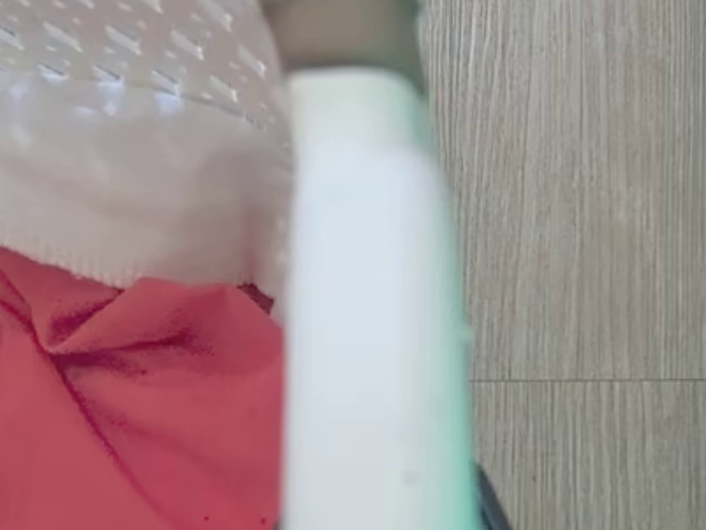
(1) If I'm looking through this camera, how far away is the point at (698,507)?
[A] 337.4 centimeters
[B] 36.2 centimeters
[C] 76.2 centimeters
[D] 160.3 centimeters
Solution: B
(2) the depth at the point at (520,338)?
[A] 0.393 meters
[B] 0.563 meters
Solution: A
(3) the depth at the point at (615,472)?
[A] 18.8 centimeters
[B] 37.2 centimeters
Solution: B
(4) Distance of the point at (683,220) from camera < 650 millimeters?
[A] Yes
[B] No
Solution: A
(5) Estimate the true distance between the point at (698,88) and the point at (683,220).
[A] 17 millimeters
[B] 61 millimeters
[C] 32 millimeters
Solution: B
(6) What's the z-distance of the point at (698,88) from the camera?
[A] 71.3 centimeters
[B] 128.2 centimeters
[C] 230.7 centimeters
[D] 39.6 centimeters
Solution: D
